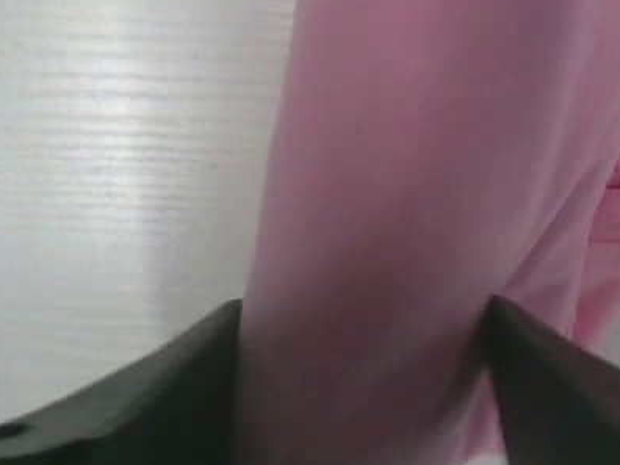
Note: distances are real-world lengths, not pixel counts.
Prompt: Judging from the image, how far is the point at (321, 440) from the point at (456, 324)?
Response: 3.8 cm.

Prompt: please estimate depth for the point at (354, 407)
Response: 12.7 cm.

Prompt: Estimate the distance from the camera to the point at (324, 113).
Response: 12.2 cm.

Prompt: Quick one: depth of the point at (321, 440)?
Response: 12.7 cm.

